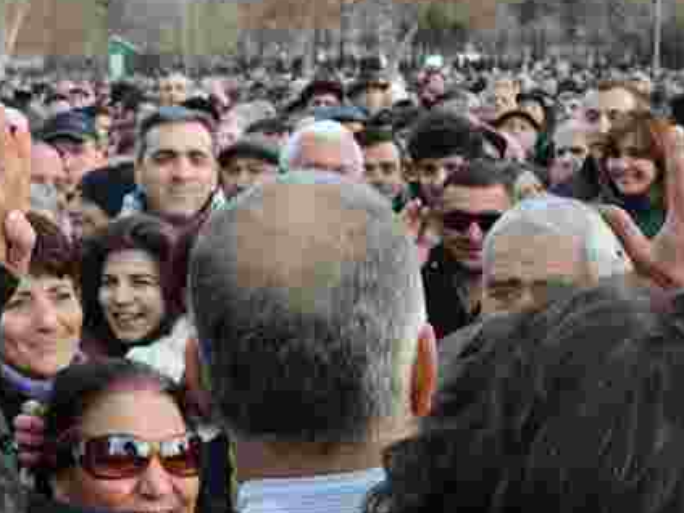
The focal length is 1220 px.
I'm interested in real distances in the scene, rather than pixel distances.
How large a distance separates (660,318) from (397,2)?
105 feet

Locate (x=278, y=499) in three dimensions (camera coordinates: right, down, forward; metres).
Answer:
(-0.08, 0.31, 1.53)

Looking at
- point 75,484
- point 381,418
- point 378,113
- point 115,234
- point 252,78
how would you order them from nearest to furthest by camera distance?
point 381,418 → point 75,484 → point 115,234 → point 378,113 → point 252,78

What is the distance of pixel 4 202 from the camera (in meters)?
2.04

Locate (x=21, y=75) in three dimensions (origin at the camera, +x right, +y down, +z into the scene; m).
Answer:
(-13.02, -7.38, 49.37)

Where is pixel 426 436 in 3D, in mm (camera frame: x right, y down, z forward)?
(97, 207, 1404)

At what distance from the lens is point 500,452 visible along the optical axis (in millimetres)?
1308

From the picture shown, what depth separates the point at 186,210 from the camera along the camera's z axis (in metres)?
5.97

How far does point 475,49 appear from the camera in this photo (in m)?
58.7

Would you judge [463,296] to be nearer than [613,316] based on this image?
No

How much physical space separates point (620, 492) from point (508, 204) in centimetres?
359

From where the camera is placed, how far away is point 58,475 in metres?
2.78

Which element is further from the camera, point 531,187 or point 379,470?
point 531,187

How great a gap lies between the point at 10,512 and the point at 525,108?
11137 mm

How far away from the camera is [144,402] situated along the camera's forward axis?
2.79 m

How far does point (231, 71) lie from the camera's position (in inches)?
1870

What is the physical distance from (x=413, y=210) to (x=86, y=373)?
3.04 meters

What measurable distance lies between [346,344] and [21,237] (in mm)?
797

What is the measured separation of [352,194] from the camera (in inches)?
66.5

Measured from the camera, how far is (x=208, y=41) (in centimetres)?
6272

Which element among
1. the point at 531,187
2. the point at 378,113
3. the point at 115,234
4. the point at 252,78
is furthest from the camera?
the point at 252,78

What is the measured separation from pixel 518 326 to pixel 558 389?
4.9 inches

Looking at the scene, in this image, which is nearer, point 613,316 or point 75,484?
point 613,316
